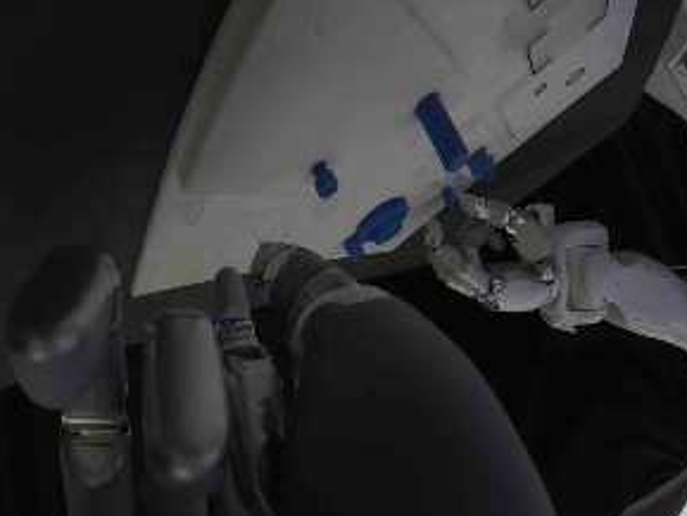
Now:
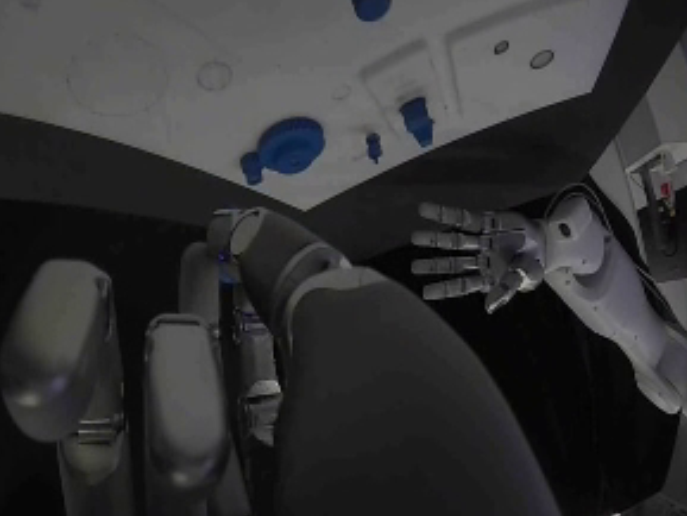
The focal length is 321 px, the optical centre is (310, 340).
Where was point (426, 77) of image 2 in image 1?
[484, 135]
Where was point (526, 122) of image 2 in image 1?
[569, 114]
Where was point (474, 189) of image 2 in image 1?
[533, 173]
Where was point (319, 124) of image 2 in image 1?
[403, 198]
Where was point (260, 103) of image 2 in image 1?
[358, 205]
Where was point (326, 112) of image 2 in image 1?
[408, 188]
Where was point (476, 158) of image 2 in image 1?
[531, 155]
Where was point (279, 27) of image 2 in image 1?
[375, 163]
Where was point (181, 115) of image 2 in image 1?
[299, 236]
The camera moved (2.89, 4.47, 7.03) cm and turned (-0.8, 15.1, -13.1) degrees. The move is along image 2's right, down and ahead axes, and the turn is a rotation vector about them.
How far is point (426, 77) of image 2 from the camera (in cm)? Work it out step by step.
Match in image 1: (484, 135)
Lens distortion: too large to triangulate
Depth ~ 21.7 cm
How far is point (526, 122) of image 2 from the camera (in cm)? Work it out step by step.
Match in image 1: (569, 114)
Lens distortion: too large to triangulate
Depth ~ 29.9 cm
